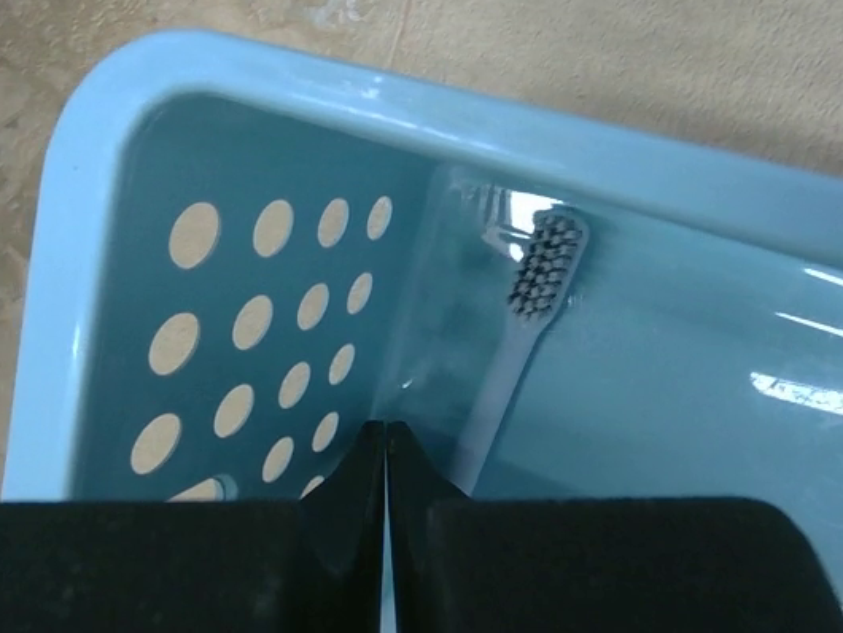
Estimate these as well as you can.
Q: Estimate how far the perforated blue plastic basket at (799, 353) sits to the left or right of the gripper tips. Answer in m. Round it. Use a full sentence.
A: The lateral offset of the perforated blue plastic basket from the gripper fingertips is 0.07 meters right.
